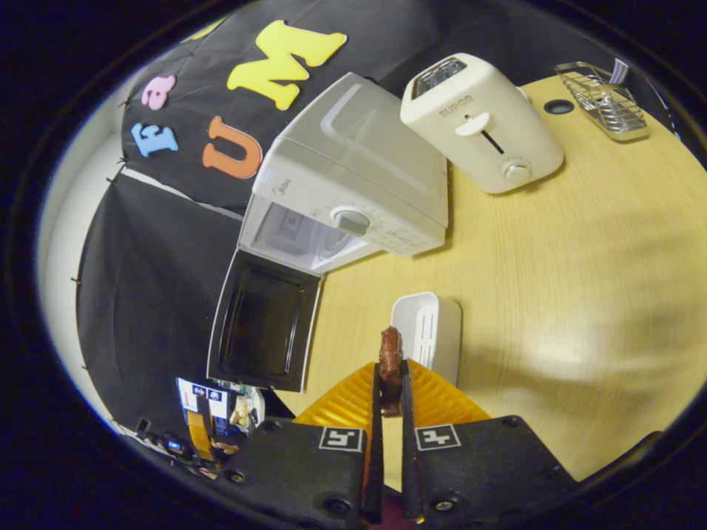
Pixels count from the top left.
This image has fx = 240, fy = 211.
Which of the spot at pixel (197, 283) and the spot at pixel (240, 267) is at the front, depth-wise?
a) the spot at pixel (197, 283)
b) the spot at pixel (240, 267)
b) the spot at pixel (240, 267)
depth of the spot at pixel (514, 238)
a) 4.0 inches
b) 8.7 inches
b) 8.7 inches
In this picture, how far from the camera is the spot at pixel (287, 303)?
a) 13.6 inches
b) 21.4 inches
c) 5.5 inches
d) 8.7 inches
b) 21.4 inches
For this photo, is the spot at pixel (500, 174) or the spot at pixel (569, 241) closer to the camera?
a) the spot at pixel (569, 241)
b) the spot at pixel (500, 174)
a) the spot at pixel (569, 241)
